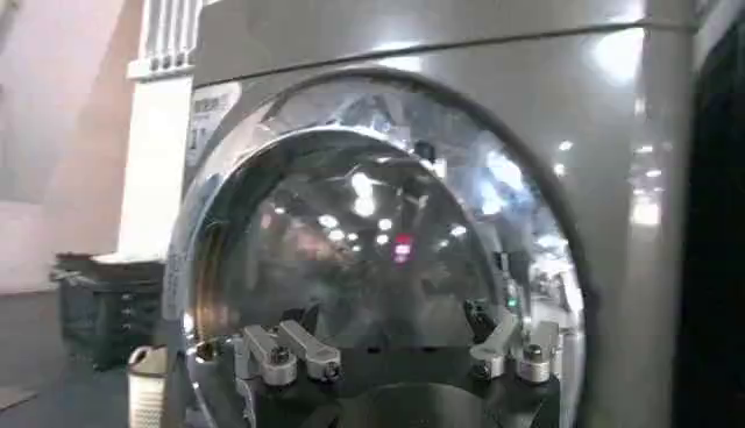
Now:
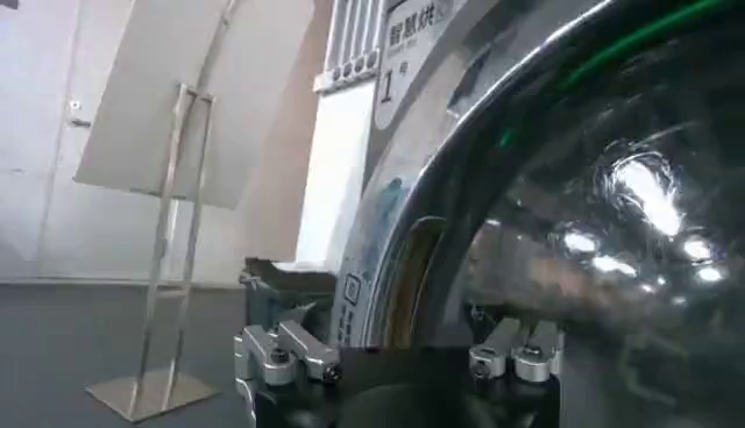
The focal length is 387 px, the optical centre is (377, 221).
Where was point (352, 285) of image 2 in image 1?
[178, 262]
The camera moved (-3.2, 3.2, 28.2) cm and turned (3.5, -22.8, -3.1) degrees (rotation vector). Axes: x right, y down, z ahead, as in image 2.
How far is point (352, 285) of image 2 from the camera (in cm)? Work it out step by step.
Match in image 1: (178, 262)
Lens distortion: small
With the camera's turn undone = (178, 262) rotated by (-3.5, 22.8, 3.1) degrees = (344, 275)
Disparity in y = 275 - 285 = -10 px
Pixels from centre = 275 - 221 = 54 px
Depth = (focal length × move down - pixels from centre × move ahead) / disparity = (387 × 3.2 - 54 × 28.2) / (-10) = (1238.4 - 1522.8) / (-10) = -284.4 / (-10) = 28.4 cm
